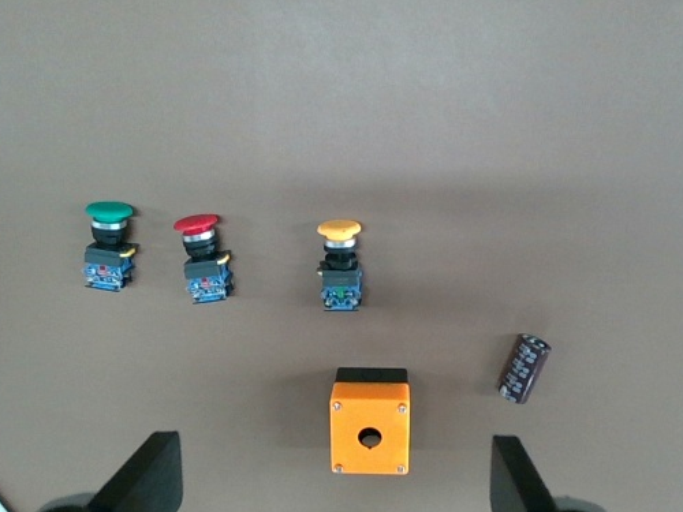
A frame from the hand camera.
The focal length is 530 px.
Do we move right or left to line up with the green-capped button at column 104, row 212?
Left.
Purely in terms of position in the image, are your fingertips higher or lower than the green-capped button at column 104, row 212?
Lower.
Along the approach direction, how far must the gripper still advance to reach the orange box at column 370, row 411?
Approx. 29.9 centimeters.
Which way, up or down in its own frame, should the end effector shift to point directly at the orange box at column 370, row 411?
Down.
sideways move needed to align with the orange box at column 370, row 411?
Right: 0.9 centimeters.
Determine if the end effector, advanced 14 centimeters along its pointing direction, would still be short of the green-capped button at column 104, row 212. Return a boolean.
True
